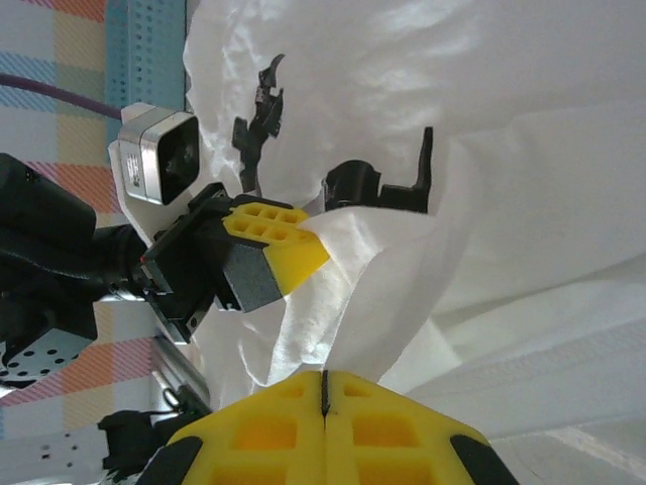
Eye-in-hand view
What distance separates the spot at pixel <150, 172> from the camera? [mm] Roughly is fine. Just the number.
197

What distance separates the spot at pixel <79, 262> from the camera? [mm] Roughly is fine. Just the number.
253

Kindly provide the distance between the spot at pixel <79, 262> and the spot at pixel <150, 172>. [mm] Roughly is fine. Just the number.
102

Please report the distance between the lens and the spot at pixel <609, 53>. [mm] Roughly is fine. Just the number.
173

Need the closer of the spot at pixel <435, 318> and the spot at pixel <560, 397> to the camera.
spot at pixel <560, 397>

